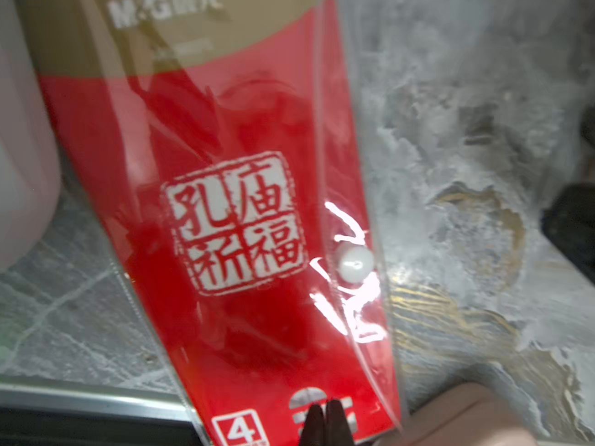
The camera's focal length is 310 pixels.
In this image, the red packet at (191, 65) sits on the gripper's left.
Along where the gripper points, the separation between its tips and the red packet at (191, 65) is 27 mm.
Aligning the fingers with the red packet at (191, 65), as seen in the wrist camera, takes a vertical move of 91 mm up.
